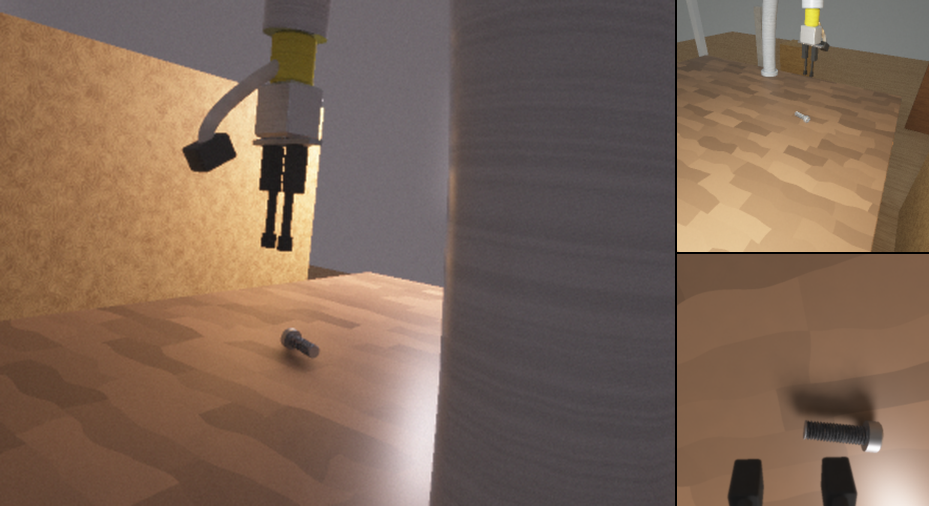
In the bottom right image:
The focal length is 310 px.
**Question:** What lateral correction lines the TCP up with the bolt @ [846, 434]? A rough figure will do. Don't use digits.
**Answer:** right: forty-four millimetres

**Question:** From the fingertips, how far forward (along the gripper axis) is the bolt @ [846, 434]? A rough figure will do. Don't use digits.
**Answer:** one hundred fourteen millimetres

